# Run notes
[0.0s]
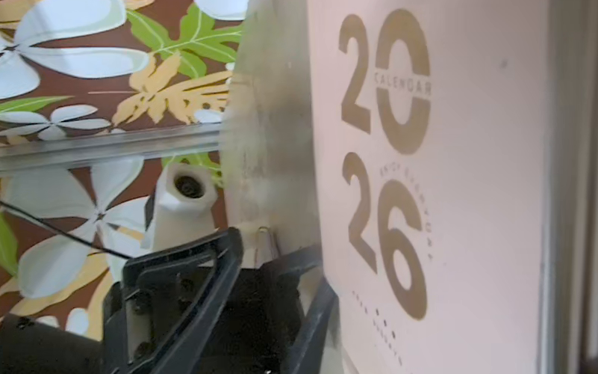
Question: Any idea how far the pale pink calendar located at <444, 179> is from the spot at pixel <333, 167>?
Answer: The distance separating the pale pink calendar located at <444, 179> and the spot at pixel <333, 167> is roughly 8.7 cm.

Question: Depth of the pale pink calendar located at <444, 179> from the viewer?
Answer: Relative to the camera, the pale pink calendar located at <444, 179> sits at a depth of 12.3 cm.

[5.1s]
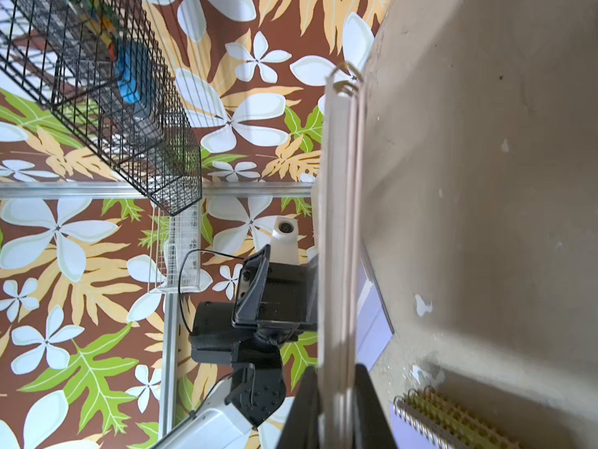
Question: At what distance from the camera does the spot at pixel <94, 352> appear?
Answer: The depth of the spot at pixel <94, 352> is 76.9 cm.

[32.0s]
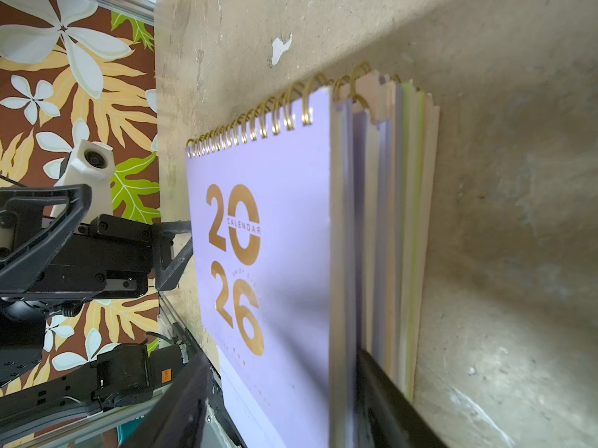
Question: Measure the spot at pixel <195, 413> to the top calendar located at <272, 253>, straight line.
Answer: The distance separating the spot at pixel <195, 413> and the top calendar located at <272, 253> is roughly 5.6 cm.

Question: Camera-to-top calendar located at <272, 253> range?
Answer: The camera sees the top calendar located at <272, 253> at a depth of 9.9 cm.

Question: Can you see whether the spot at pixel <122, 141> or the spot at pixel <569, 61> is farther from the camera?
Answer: Of the spot at pixel <122, 141> and the spot at pixel <569, 61>, the more remote from the camera is the spot at pixel <122, 141>.

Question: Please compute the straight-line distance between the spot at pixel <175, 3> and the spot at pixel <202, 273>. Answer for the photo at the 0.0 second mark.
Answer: The distance from the spot at pixel <175, 3> to the spot at pixel <202, 273> is 32.4 cm.

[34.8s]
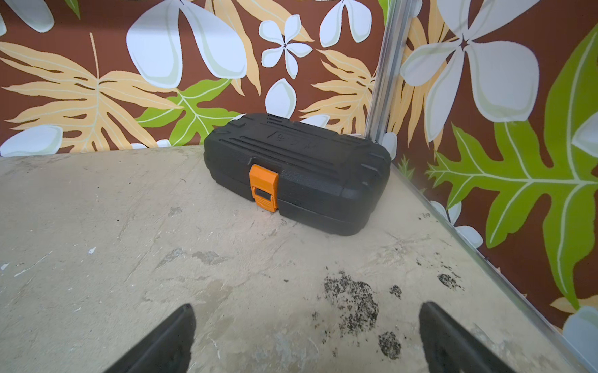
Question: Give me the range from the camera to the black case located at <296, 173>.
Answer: The camera's distance to the black case located at <296, 173> comes out to 25.3 cm.

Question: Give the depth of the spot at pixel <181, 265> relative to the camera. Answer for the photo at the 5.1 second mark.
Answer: Measured from the camera, the spot at pixel <181, 265> is 70.3 cm away.

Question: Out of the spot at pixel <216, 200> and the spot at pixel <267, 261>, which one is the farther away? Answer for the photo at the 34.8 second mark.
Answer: Out of the spot at pixel <216, 200> and the spot at pixel <267, 261>, the one further from the camera is the spot at pixel <216, 200>.

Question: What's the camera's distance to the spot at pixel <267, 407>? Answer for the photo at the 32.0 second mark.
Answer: The spot at pixel <267, 407> appears at a camera distance of 12.1 cm.

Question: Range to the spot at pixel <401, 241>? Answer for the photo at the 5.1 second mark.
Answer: From the lens, the spot at pixel <401, 241> is about 30.7 cm away.

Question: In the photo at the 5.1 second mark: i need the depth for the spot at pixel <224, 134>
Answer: In camera coordinates, the spot at pixel <224, 134> has a depth of 64.4 cm.

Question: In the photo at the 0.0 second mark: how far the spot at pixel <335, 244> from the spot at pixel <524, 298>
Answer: In the real scene, the spot at pixel <335, 244> and the spot at pixel <524, 298> are separated by 12.4 cm, point to point.

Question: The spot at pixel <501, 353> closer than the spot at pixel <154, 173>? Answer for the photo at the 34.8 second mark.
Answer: yes

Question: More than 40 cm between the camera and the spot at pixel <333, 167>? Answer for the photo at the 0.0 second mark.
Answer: no

